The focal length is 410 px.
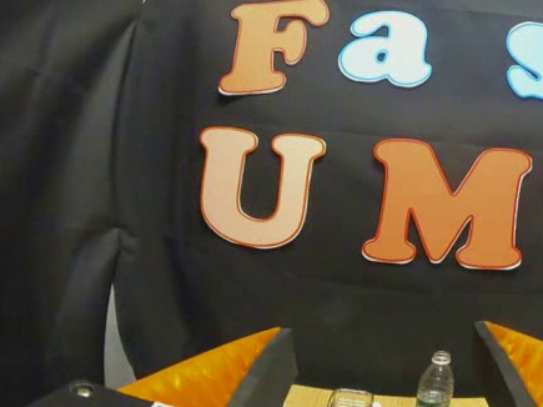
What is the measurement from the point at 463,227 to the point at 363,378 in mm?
503

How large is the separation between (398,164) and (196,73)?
23.90 inches

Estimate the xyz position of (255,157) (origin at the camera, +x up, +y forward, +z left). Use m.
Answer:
(0.123, 0.963, 0.040)

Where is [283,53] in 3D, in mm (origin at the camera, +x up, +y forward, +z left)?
(425, 942, -19)

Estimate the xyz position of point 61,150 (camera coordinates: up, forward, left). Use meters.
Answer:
(0.118, 0.905, 0.538)

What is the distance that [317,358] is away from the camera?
0.947 m

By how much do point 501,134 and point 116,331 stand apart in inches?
45.80

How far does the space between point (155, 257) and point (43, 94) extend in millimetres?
551

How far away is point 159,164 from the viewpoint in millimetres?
1068

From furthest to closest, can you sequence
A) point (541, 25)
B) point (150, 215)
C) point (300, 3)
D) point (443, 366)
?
point (150, 215) > point (300, 3) > point (541, 25) > point (443, 366)

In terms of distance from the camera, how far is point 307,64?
3.013 ft

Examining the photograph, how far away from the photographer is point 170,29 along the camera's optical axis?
3.464 ft

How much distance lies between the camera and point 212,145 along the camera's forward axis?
99.7 cm

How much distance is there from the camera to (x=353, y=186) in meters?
0.890

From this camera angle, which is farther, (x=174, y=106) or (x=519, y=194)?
(x=174, y=106)

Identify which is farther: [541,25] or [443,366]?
[541,25]

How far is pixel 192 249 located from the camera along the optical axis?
104.0 cm

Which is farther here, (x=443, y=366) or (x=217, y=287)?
(x=217, y=287)

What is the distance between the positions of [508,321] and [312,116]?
28.85 inches

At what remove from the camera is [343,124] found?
89.1 centimetres

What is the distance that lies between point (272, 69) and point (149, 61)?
395 millimetres

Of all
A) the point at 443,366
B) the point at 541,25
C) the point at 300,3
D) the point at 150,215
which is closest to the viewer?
the point at 443,366

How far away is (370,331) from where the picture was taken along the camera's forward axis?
2.956ft
